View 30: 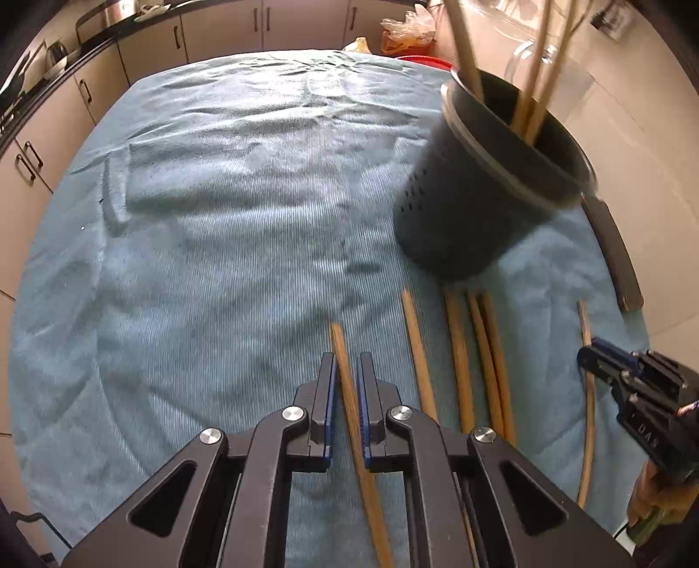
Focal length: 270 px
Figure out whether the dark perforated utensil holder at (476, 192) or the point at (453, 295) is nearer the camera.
Pretty sure it's the dark perforated utensil holder at (476, 192).

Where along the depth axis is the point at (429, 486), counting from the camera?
The camera is 4.5 cm from the point at (429, 486).

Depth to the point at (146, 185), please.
Roughly 15.2 cm from the viewpoint.

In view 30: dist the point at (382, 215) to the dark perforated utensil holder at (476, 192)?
Estimated: 8.0 cm.

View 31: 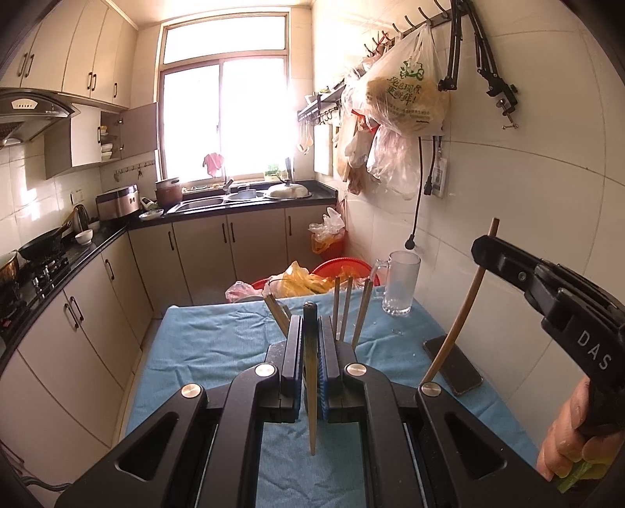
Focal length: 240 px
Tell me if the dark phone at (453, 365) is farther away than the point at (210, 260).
no

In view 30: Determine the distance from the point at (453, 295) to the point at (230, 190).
It's about 15.9 cm.

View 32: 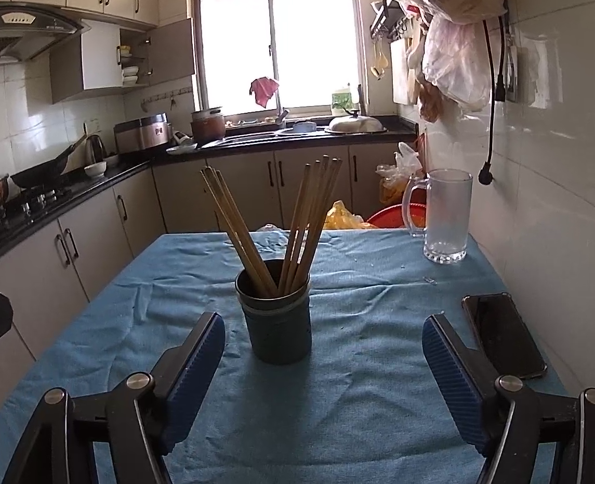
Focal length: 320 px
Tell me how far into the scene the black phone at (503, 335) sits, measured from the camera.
33.1 cm from the camera.

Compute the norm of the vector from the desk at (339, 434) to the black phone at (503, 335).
23.8 cm or so.

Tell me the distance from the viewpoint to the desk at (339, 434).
26.7 cm.

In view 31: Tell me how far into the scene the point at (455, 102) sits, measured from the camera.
I'd say 46.5 cm.

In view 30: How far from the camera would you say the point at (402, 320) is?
It's roughly 14.5 cm from the lens.

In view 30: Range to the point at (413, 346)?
Close to 13.8 cm.

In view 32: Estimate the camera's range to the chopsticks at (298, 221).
37.0 cm or so.

